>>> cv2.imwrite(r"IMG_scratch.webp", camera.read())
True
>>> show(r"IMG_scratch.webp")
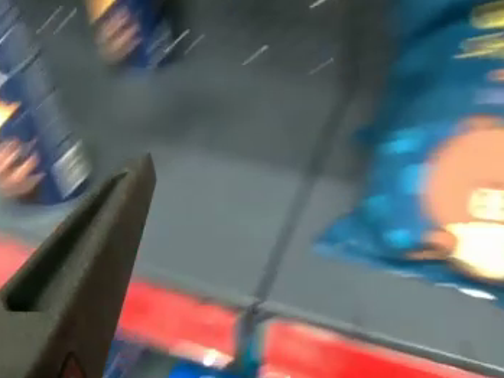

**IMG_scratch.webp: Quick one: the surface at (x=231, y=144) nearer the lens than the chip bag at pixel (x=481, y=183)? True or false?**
false

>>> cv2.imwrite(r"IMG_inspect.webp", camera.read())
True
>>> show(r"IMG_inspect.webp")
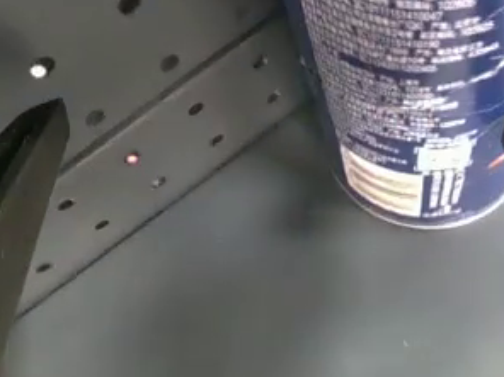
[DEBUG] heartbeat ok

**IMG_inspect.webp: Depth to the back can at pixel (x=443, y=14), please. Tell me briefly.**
Roughly 9.6 centimetres.

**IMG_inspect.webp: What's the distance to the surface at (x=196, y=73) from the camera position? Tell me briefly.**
Its depth is about 16.0 centimetres.

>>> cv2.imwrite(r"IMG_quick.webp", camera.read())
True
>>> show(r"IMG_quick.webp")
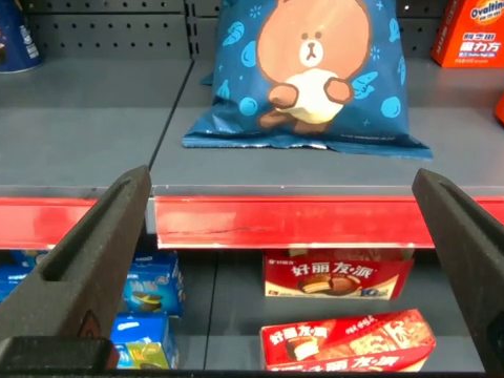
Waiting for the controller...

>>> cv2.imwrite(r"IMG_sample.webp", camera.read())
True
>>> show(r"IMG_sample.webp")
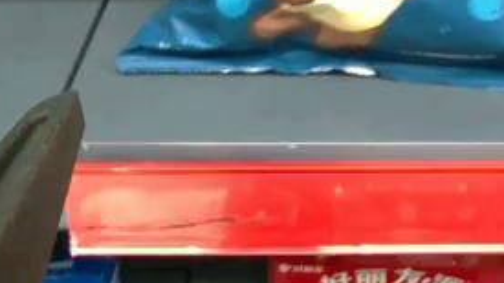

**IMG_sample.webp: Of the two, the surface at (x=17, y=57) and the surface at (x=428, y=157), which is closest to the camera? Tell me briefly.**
The nearer one is the surface at (x=428, y=157).

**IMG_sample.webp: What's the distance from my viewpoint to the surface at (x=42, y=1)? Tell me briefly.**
Estimated at 36.6 centimetres.

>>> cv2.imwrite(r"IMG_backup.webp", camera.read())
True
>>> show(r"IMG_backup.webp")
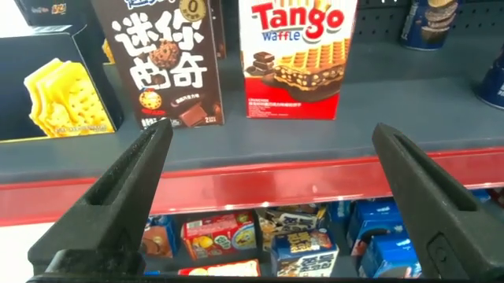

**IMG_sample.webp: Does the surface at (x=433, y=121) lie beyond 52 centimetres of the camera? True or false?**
false

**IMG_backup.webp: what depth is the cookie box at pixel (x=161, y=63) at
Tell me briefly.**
I'd say 22.9 centimetres.

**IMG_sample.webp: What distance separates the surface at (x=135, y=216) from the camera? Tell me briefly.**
Roughly 25.7 centimetres.

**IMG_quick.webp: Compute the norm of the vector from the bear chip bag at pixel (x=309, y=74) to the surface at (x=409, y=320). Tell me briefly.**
Approximately 41.0 centimetres.

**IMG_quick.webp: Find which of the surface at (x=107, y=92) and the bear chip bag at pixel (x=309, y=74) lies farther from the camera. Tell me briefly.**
The surface at (x=107, y=92) sits farther back.

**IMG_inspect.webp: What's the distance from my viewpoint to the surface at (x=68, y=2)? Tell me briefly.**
About 11.8 centimetres from the camera.

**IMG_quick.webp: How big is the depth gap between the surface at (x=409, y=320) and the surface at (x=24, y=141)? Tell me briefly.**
It's 17.9 centimetres farther away.

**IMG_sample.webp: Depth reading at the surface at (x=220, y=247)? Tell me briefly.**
25.9 centimetres, roughly.

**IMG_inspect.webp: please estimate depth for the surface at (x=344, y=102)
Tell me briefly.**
13.4 centimetres or so.

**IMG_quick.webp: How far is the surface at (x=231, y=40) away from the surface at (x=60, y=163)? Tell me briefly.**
They're about 17.7 centimetres apart.

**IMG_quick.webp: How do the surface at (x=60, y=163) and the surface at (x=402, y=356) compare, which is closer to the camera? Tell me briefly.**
The surface at (x=60, y=163) is closer.

